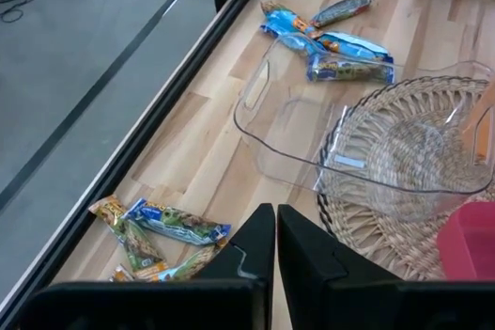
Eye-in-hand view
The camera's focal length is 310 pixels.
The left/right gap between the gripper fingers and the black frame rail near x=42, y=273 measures 26 centimeters left.
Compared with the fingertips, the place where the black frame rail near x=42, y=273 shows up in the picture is lower.
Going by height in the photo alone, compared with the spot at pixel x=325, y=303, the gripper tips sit higher.
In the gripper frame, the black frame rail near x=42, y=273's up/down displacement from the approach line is 19 centimeters down.
